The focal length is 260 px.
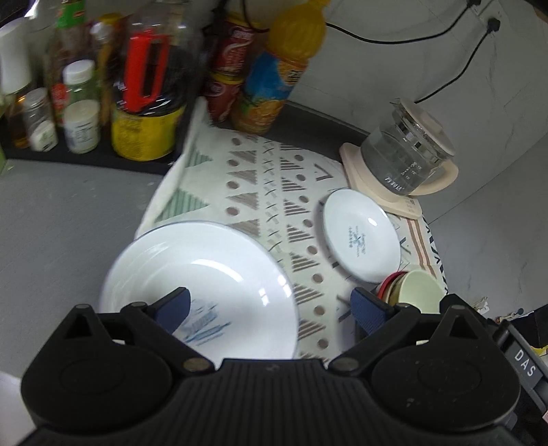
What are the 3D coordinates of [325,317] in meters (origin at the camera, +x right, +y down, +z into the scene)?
(0.072, 0.121, 0.327)

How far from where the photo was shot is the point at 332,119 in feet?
1.682

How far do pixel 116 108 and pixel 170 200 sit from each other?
5.45 inches

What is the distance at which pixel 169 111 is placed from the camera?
0.829ft

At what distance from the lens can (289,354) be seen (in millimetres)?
242

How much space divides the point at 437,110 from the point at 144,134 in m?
0.634

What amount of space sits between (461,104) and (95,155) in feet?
2.554

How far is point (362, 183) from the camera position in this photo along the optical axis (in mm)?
468

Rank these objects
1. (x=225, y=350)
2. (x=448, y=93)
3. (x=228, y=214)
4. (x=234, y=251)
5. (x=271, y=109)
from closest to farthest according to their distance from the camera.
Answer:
1. (x=225, y=350)
2. (x=234, y=251)
3. (x=228, y=214)
4. (x=271, y=109)
5. (x=448, y=93)

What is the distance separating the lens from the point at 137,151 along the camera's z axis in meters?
0.279

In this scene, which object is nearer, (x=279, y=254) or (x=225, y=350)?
(x=225, y=350)

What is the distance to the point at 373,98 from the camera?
472mm

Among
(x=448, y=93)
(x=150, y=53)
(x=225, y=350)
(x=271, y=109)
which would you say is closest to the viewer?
(x=150, y=53)

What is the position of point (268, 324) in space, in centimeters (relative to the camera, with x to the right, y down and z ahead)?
(-0.5, 10.6, 27.1)

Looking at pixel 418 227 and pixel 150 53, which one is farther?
pixel 418 227

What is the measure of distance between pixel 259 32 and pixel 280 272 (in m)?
0.339

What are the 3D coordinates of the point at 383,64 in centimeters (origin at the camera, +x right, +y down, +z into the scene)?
(22.0, -32.4, 39.2)

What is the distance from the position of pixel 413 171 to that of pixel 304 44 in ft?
0.929

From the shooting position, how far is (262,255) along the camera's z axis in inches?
11.14

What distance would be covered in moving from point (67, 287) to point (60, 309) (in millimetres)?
27

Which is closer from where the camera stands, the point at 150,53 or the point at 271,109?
the point at 150,53

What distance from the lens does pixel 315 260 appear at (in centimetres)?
36.4

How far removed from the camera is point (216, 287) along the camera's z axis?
0.911 feet
